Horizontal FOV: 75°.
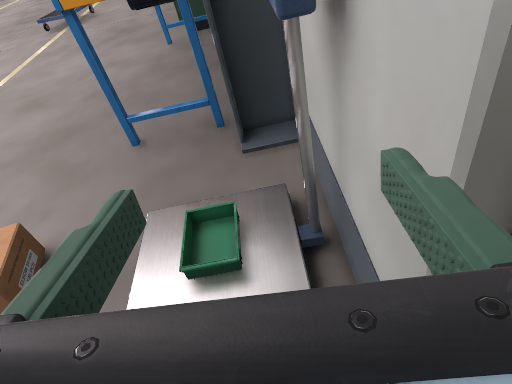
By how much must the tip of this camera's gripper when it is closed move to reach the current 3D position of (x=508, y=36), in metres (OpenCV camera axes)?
(0.178, -0.108, 0.082)

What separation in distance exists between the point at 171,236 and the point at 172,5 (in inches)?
162.48

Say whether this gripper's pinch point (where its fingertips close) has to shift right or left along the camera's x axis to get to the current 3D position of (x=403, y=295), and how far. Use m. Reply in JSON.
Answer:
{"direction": "right", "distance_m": 0.027}

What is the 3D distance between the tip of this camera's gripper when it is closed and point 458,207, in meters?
0.081

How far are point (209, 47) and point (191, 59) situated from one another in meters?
0.233

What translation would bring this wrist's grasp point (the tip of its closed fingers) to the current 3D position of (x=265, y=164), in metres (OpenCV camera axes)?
(0.041, -0.116, 1.270)

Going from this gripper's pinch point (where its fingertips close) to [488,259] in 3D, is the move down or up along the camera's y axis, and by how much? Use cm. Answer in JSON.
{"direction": "down", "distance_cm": 1.7}

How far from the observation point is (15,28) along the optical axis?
5341 millimetres

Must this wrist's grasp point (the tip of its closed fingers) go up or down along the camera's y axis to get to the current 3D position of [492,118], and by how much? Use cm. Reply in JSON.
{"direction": "up", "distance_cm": 6.0}

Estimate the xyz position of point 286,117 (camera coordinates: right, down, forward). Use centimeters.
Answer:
(14.4, -35.3, 158.1)

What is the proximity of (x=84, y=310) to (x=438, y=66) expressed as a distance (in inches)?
13.43

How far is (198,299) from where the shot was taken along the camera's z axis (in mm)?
904

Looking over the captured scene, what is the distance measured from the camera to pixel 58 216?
143.7 cm

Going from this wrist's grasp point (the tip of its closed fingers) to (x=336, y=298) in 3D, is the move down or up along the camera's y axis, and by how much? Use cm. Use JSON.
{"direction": "down", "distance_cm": 2.1}

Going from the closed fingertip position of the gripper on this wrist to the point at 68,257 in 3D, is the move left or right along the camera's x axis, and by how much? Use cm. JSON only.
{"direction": "left", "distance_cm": 6.3}

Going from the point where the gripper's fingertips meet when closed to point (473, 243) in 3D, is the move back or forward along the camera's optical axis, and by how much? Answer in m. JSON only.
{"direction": "back", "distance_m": 0.069}

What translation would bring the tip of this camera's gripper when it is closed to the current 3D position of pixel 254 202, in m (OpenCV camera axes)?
(-0.005, 0.037, 0.991)

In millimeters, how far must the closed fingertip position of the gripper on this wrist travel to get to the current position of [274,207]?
958

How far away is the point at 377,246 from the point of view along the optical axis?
656 millimetres

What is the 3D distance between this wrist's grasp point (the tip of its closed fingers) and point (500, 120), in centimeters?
24.9
